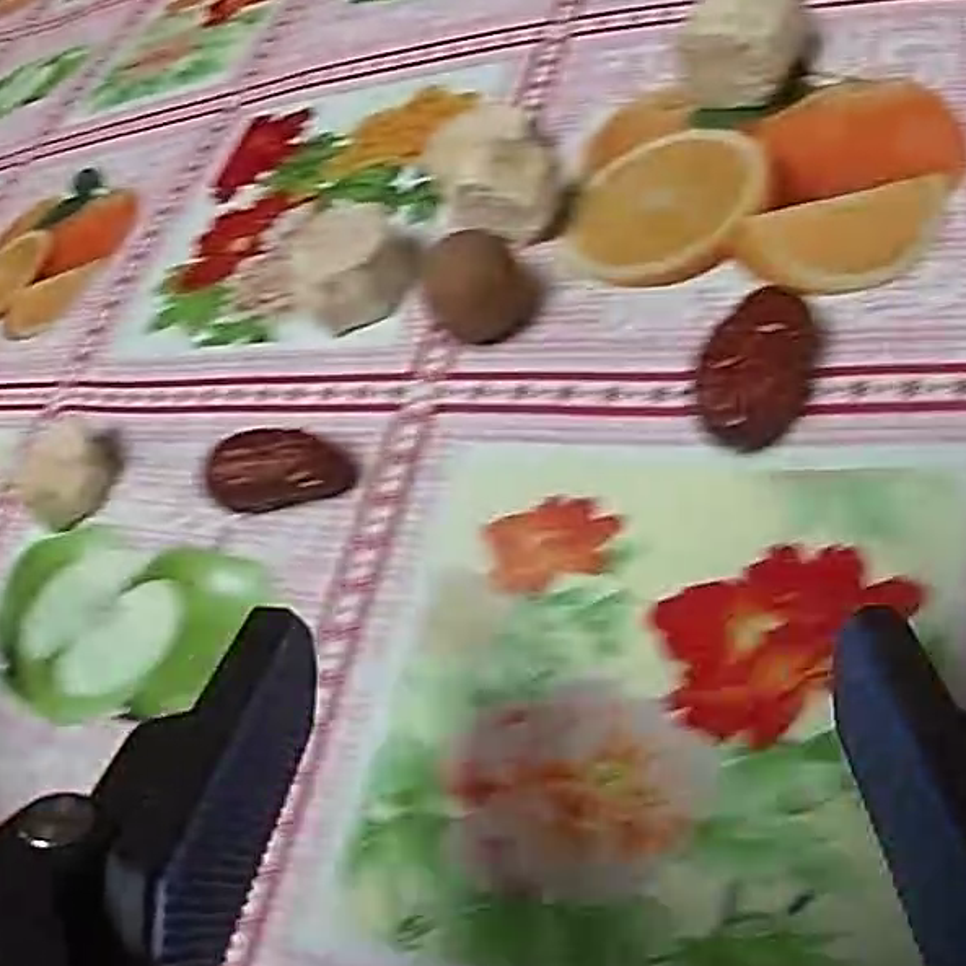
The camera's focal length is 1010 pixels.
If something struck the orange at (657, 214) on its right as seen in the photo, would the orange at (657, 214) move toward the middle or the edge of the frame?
The middle
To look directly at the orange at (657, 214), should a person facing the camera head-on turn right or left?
Left
